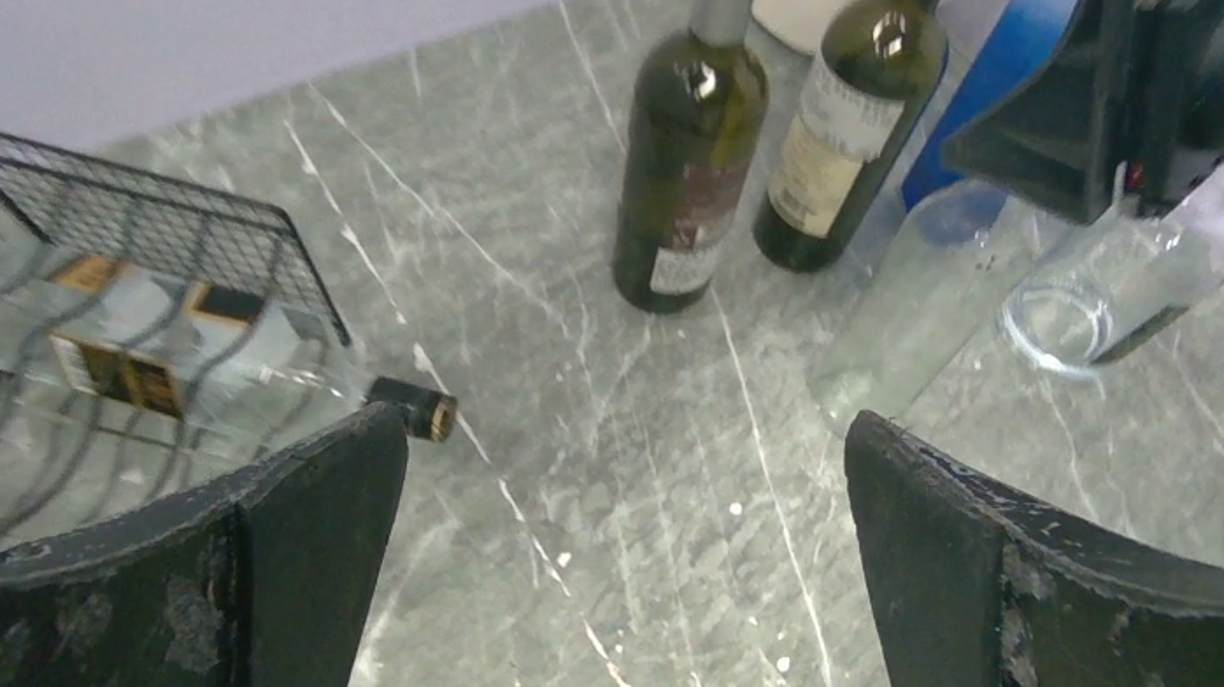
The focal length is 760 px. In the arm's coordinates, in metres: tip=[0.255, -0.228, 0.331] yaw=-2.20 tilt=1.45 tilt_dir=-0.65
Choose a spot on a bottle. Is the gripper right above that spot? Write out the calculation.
Bottle: at (700, 106)
Spot straight below the gripper: (556, 669)
Offset right in the image: about 0.048 m
Offset up in the image: about 0.242 m
Image right, in the arm's axes = (cos(yaw), sin(yaw)) = (cos(-2.20), sin(-2.20)) = (-0.589, -0.808)
Image up, in the arm's axes = (-sin(yaw), cos(yaw)) = (0.808, -0.589)
Move = offset right * image right + offset up * image up = 0.048 * (-0.589, -0.808) + 0.242 * (0.808, -0.589) = (0.167, -0.181) m
New position = tip + move = (0.255, -0.228) + (0.167, -0.181) = (0.422, -0.409) m
Distance to move = sqrt(0.167^2 + (-0.181)^2) = 0.246 m
Lined up (within 0.02 m)? 0.246 >= 0.02, so no
